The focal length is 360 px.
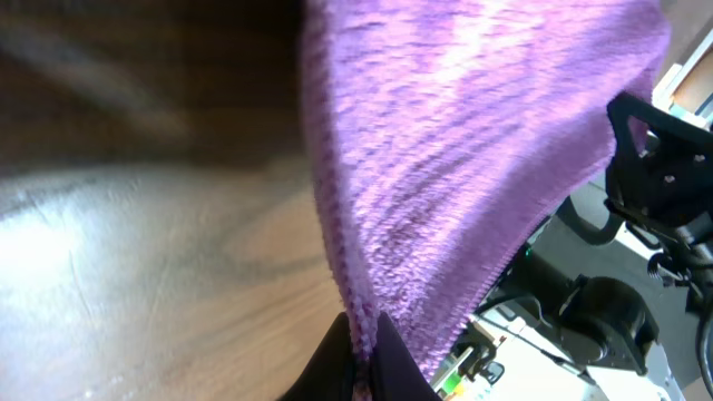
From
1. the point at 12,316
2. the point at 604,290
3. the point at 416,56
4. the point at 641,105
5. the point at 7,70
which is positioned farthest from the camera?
the point at 604,290

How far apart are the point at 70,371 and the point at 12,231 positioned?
52 mm

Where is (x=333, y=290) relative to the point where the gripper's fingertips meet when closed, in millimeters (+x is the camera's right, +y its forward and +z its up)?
(-13, 94, -13)

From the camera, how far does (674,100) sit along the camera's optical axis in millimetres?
1014

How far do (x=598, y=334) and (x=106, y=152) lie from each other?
1.344 feet

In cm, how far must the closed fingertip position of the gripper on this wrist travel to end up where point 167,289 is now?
5.5

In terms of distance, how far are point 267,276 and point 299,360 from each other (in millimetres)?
111

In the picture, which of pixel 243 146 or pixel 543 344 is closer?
pixel 243 146

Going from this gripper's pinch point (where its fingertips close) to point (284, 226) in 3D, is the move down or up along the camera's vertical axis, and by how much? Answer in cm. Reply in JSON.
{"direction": "up", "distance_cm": 2.5}

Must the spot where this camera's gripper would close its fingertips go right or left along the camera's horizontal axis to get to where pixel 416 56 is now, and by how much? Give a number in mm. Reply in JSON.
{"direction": "right", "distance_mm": 19}

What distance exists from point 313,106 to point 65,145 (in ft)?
0.178

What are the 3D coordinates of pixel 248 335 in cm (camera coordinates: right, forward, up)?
(-4.7, 15.5, -5.8)

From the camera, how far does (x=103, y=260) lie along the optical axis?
0.081 meters

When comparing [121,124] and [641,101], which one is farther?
[641,101]

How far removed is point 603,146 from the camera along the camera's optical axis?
9.68 inches

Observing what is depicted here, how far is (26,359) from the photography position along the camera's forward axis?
0.274 ft

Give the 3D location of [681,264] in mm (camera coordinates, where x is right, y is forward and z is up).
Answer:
(227, 252, -45)

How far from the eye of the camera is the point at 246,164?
9.4 centimetres

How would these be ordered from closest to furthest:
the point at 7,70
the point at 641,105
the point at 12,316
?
the point at 7,70, the point at 12,316, the point at 641,105

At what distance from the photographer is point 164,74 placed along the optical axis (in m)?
0.066

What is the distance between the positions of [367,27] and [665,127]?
241 millimetres

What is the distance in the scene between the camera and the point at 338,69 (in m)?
0.095

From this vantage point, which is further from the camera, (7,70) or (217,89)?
(217,89)

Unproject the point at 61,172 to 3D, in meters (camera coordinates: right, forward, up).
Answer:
(-0.054, 0.064, 0.005)

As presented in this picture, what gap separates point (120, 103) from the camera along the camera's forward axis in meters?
0.064

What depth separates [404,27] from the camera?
103 millimetres
